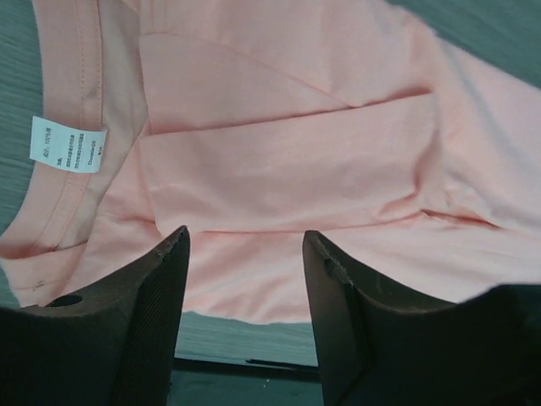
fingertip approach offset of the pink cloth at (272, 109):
9.3 centimeters
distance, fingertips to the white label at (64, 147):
11.1 centimeters
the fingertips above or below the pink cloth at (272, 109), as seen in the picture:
below
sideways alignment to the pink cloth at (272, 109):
right: 1.4 centimeters
